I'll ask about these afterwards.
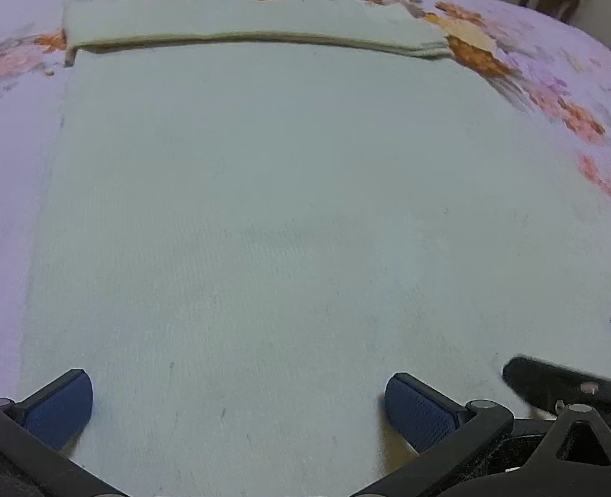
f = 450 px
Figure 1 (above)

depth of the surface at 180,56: 33.1 cm
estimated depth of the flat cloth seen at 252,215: 20.7 cm
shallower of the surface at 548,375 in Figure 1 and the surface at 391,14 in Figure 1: the surface at 548,375 in Figure 1
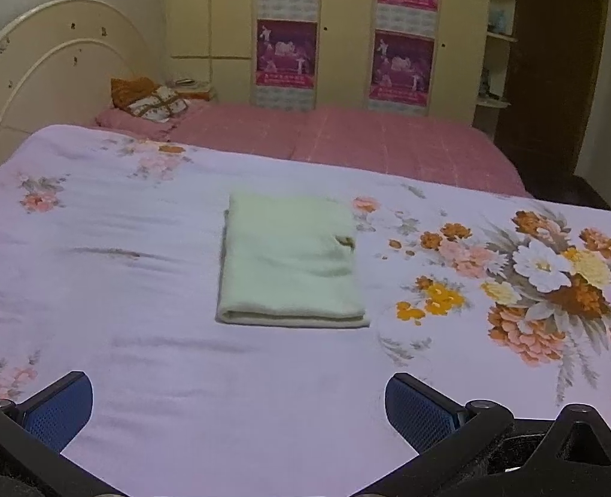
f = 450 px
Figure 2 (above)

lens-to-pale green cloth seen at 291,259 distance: 62.3 cm
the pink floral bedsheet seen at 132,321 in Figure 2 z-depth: 50.9 cm
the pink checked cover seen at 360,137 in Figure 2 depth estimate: 197.7 cm
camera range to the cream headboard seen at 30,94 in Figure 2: 138.3 cm
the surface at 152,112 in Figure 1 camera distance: 26.3 cm
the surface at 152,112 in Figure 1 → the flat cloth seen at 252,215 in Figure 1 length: 11.4 cm
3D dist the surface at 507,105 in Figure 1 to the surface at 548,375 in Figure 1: 30.5 cm
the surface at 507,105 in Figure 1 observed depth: 37.7 cm
